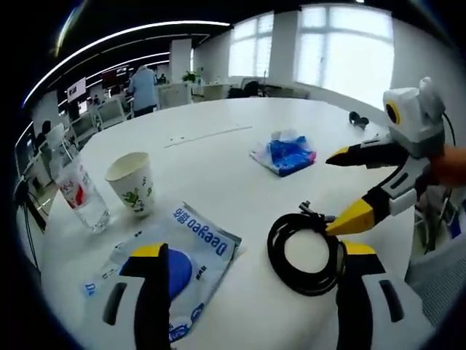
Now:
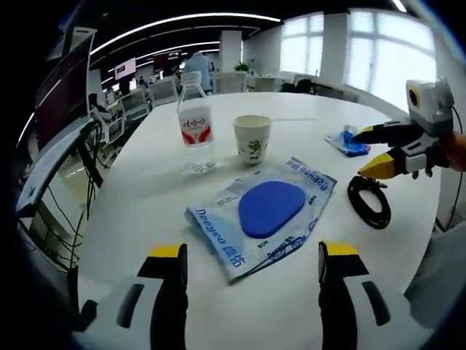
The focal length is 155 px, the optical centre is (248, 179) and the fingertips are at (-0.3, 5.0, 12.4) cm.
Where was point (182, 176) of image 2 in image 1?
[85, 235]
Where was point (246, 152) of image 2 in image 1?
[127, 205]
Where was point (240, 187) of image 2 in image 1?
[120, 255]
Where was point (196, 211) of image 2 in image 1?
[86, 287]
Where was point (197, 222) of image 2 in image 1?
[87, 300]
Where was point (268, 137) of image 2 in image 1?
[147, 182]
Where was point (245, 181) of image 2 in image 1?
[124, 248]
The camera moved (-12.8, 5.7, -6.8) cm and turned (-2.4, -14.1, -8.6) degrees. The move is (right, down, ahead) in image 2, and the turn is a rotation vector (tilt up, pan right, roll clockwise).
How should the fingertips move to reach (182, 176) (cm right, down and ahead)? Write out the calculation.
In image 1: (85, 235)
Lens distortion: too large to triangulate
Depth ≈ 27.4 cm
Right of the camera ≈ -12.5 cm
Down from the camera ≈ -0.7 cm
Offset = (right, down, depth) − fingertips = (-12.5, -0.7, 27.4) − (-0.3, 5.0, 12.4) = (-12.2, -5.7, 15.0) cm
Would closing now pinch that exact spot? no
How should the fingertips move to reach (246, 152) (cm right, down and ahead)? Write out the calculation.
In image 1: (127, 205)
Lens distortion: too large to triangulate
Depth ≈ 27.8 cm
Right of the camera ≈ -0.3 cm
Down from the camera ≈ -5.1 cm
Offset = (right, down, depth) − fingertips = (-0.3, -5.1, 27.8) − (-0.3, 5.0, 12.4) = (0.0, -10.1, 15.4) cm
Would closing now pinch that exact spot? no
